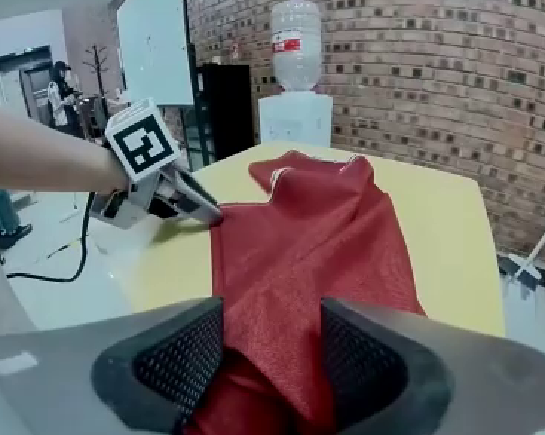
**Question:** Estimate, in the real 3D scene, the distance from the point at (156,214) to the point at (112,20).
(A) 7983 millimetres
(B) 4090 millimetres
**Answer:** B

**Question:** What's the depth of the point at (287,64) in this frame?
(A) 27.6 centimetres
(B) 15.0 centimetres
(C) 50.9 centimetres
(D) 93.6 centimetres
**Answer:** D

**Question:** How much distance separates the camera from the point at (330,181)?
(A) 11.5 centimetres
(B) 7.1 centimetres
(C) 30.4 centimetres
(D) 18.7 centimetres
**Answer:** C

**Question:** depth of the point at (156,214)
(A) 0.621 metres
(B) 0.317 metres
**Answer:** B

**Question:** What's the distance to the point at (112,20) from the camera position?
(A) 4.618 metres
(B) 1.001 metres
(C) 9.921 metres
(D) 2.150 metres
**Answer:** D

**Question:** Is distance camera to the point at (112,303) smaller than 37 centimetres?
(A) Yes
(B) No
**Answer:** A

